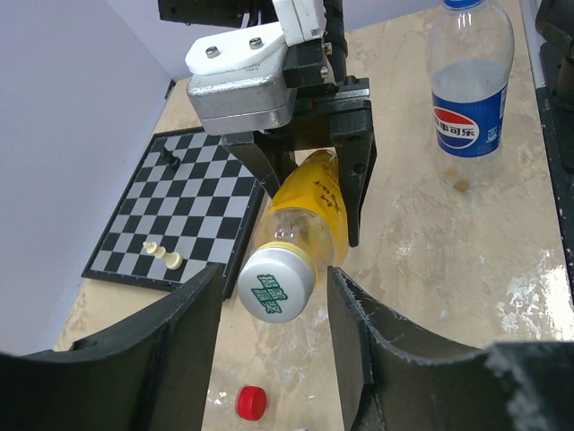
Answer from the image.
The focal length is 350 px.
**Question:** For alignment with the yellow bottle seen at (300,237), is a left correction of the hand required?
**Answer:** No.

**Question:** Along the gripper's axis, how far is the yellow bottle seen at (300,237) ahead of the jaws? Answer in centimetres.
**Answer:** 2.2 cm.

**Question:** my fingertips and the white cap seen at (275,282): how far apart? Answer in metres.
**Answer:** 0.004 m.

